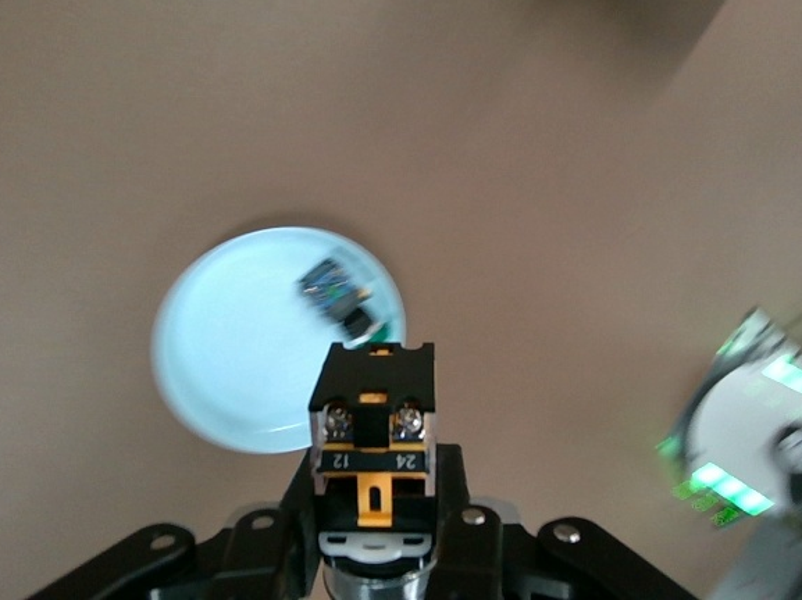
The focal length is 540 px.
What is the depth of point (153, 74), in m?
0.358
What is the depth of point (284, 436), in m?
0.445
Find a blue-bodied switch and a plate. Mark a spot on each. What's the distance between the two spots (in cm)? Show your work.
Blue-bodied switch: at (341, 292), depth ≈ 41.1 cm
Plate: at (225, 352), depth ≈ 41.8 cm
Difference across the image ≈ 10.2 cm
Depth difference = 41.8 − 41.1 = 0.7 cm
Distance = √(difference across the image² + depth difference²) = √(10.2² + 0.7²) = 10.2 cm
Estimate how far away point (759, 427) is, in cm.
57.6
